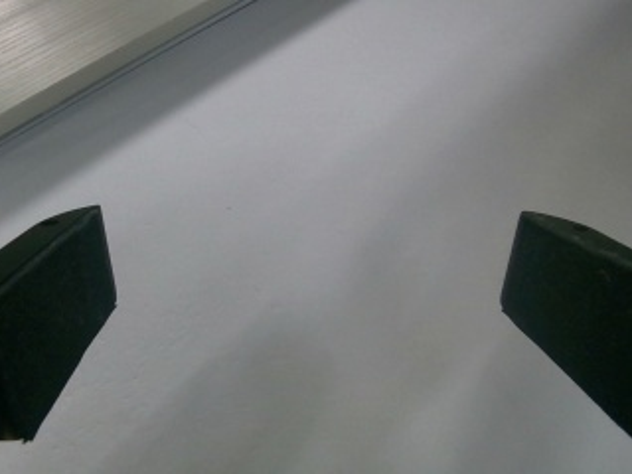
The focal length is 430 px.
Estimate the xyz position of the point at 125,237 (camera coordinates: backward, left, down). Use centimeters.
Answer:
(-16.0, 7.4, 0.0)

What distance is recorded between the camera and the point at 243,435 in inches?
4.99

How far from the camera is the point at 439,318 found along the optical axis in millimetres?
152

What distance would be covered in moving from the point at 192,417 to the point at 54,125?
15.0 centimetres

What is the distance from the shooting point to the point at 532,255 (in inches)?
3.72

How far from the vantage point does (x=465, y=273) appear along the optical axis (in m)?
0.162

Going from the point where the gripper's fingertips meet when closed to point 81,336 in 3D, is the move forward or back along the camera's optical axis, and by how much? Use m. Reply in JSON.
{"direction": "back", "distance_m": 0.033}

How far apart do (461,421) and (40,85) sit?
216mm

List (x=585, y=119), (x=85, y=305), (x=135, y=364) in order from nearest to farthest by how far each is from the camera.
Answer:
(x=85, y=305) → (x=135, y=364) → (x=585, y=119)

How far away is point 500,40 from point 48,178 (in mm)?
238

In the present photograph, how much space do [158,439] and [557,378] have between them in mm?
127

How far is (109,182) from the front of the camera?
0.174 meters

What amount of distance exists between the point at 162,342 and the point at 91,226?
0.222 ft

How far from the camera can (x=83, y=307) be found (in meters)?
0.080

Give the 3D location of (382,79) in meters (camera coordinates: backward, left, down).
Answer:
(-0.218, -0.033, -0.079)

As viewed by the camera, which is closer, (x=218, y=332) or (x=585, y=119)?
(x=218, y=332)

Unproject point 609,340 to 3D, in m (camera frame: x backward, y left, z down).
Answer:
(-0.078, -0.050, 0.018)

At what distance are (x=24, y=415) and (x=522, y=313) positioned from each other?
0.098m

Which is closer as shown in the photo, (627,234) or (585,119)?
(627,234)

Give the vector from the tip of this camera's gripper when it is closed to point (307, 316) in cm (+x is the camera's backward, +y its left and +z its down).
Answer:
(-3.7, 0.3, 2.6)

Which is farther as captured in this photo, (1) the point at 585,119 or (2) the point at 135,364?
(1) the point at 585,119

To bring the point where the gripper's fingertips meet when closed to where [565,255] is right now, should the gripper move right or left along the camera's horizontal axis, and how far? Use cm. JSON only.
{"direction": "right", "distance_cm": 4.7}

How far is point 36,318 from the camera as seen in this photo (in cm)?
6.6

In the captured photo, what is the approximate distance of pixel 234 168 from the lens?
0.182 metres

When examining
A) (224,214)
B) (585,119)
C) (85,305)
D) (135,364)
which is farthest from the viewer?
(585,119)

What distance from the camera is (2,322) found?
59 mm

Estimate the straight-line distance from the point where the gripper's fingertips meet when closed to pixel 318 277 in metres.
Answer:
0.047
